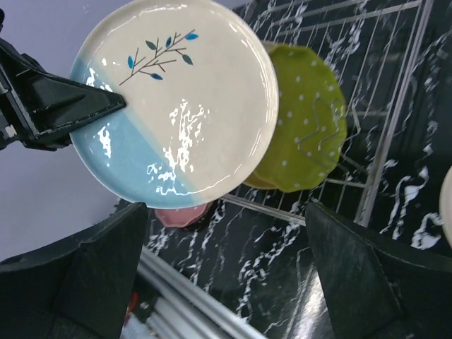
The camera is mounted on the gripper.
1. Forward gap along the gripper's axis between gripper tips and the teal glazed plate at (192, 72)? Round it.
It's 16 cm.
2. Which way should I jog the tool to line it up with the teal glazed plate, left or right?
Easy: left.
